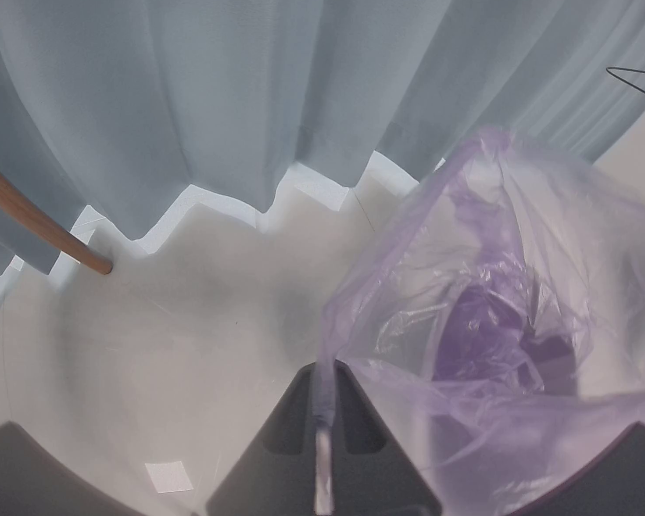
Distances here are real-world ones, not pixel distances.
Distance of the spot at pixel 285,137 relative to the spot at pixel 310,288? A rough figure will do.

About 238 mm, straight-line.

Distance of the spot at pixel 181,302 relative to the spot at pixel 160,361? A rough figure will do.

About 94 mm, straight-line.

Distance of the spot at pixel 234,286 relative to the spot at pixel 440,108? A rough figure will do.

About 475 mm, straight-line.

